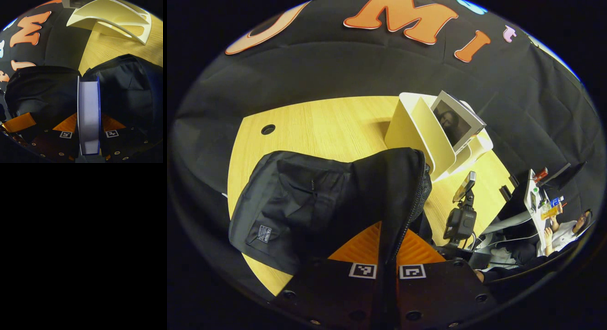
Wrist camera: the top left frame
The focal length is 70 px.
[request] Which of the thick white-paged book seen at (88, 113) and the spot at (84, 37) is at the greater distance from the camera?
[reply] It's the spot at (84, 37).
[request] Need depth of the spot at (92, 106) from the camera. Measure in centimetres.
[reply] Roughly 9.9 centimetres.
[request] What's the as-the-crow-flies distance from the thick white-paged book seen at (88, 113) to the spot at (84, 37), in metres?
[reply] That's roughly 0.567 metres.
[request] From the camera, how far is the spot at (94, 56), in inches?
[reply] Its depth is about 14.0 inches.
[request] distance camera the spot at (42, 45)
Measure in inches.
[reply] 16.4 inches from the camera.
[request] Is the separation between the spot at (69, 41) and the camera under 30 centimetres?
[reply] no
